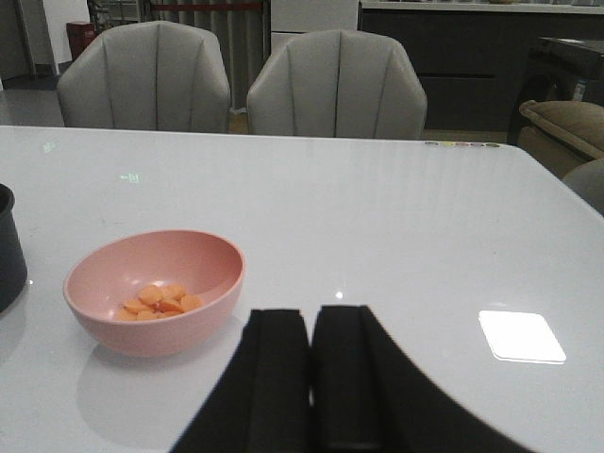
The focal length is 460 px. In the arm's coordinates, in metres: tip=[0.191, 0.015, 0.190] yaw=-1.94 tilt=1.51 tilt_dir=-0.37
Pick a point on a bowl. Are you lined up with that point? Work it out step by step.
Bowl: at (198, 260)
Spot straight below the gripper: (311, 343)
Error right in the image ≈ -0.101 m
Error up in the image ≈ 0.276 m
Image right, in the arm's axes = (cos(yaw), sin(yaw)) = (cos(-1.94), sin(-1.94)) = (-0.361, -0.933)
Image up, in the arm's axes = (-sin(yaw), cos(yaw)) = (0.933, -0.361)
Move = error right × image right + error up × image up = -0.101 × (-0.361, -0.933) + 0.276 × (0.933, -0.361) = (0.294, -0.005) m
Goal = tip + move = (0.191, 0.015) + (0.294, -0.005) = (0.485, 0.010) m
Length of the move = √(0.294² + (-0.005)²) = 0.294 m
Lined up (within 0.02 m)? 0.294 ≥ 0.02, so no
